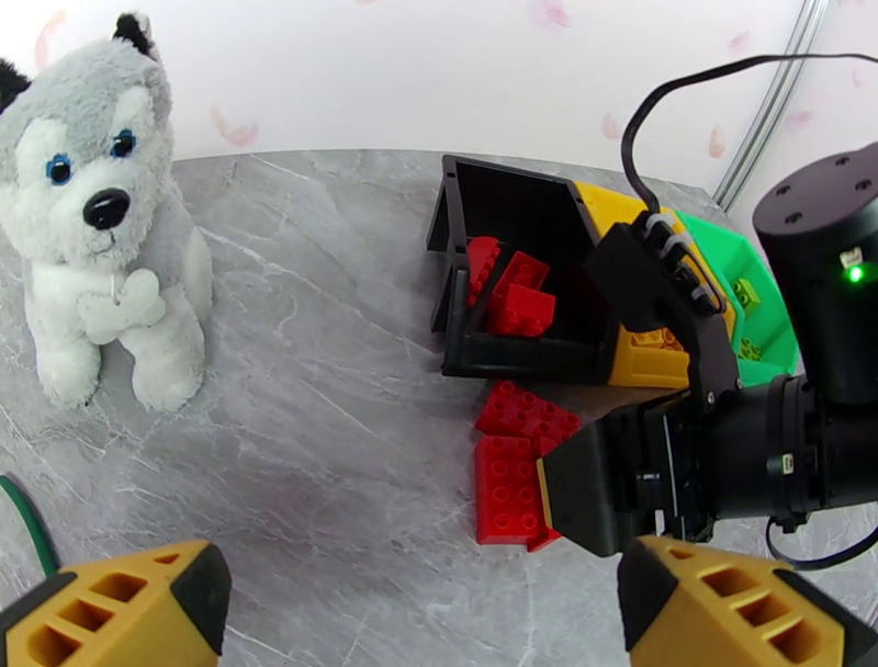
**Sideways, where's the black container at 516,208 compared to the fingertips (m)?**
0.08 m to the right or so.

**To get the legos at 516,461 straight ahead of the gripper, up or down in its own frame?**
For pointing at the legos at 516,461, the required vertical shift in the end effector's frame is down.

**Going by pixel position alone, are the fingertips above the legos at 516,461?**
No.

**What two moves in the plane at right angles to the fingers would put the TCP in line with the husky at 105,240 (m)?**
You'd go 0.14 m to the left and 0.05 m up.

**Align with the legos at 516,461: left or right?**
Hmm, right.

